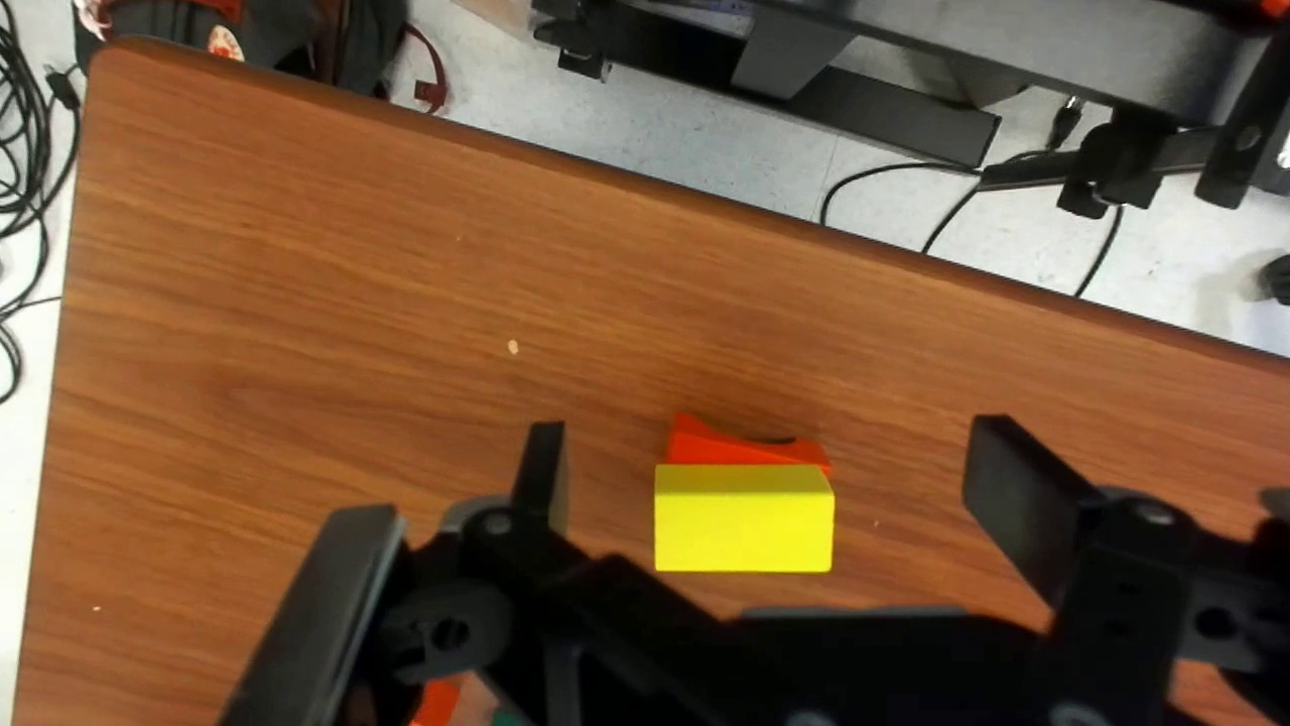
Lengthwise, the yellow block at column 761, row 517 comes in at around 6 cm.
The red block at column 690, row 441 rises 3 cm from the work surface.
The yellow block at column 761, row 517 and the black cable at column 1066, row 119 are 93 cm apart.
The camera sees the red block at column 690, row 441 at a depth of 28 cm.
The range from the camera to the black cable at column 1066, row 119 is 94 cm.
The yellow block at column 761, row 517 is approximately 4 cm in width.
